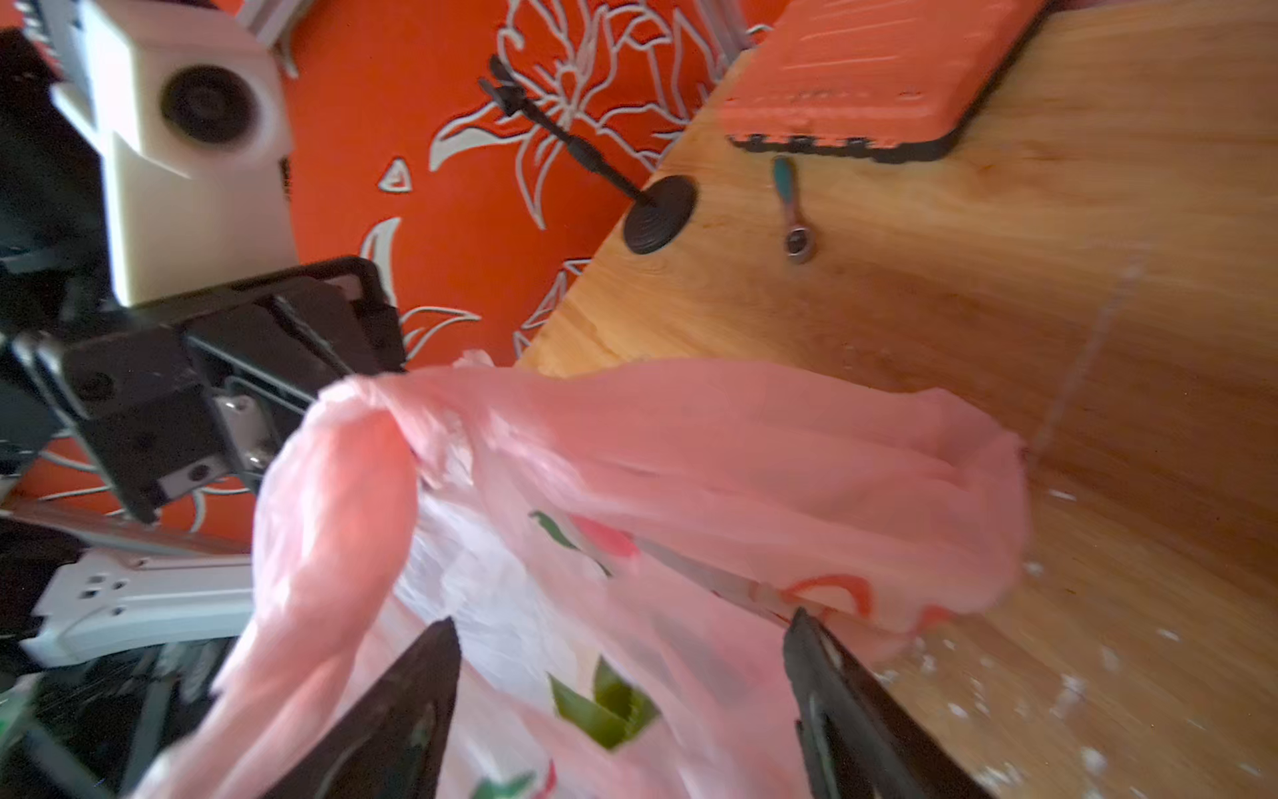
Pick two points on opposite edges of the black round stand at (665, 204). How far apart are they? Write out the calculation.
Actual size ≈ 11.7 cm
Edge pixels: (632, 250), (686, 177)
Size in pixels = √((686 − 632)² + (250 − 177)²) = 91 px
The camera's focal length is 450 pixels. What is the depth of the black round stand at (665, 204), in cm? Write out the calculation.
Depth = focal length × actual size / size in pixels = 450 × 11.7 / 91 = 57.9 cm
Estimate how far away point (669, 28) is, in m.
0.664
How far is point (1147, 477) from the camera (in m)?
0.240
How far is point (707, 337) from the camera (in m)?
0.477
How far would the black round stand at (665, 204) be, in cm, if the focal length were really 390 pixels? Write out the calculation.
Depth = focal length × actual size / size in pixels = 390 × 11.7 / 91 = 50.1 cm
